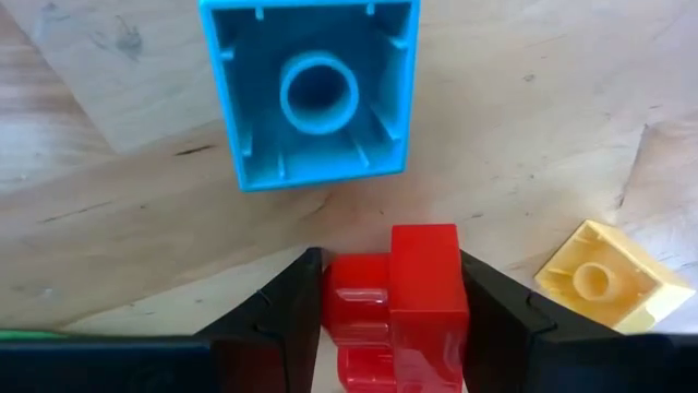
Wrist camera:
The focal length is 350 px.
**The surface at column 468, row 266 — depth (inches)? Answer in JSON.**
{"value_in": 3.5}

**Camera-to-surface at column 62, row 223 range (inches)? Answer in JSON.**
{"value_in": 3.3}

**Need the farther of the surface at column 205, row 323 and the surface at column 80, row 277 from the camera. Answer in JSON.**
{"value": "surface at column 205, row 323"}

